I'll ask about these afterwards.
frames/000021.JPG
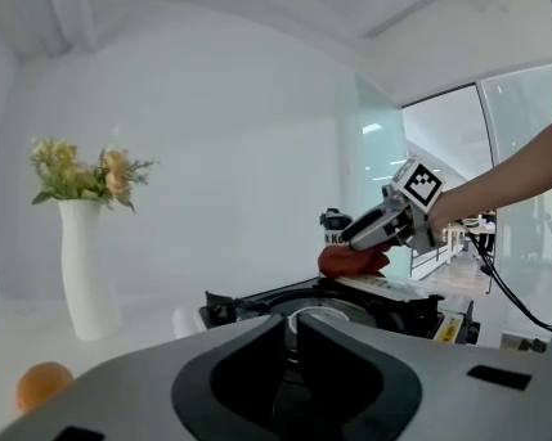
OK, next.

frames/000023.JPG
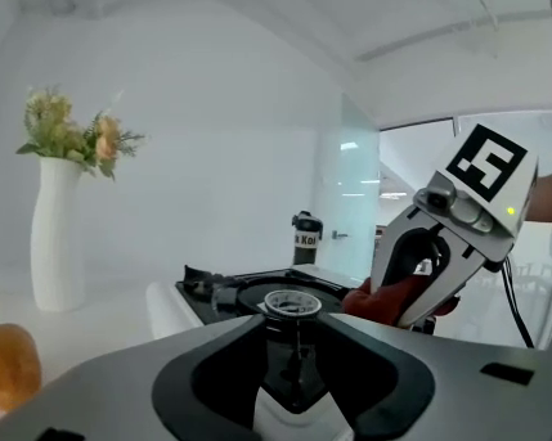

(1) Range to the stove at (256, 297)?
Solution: about 18.1 cm
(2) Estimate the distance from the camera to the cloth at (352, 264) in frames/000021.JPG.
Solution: about 33.3 cm
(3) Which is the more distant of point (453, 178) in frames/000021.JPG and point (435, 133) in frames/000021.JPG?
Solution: point (453, 178) in frames/000021.JPG
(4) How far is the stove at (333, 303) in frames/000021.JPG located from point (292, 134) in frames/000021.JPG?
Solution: about 116.3 cm
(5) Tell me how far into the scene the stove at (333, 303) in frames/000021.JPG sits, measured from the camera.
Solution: about 24.2 cm
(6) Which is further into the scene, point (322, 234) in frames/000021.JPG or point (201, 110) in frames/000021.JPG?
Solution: point (322, 234) in frames/000021.JPG
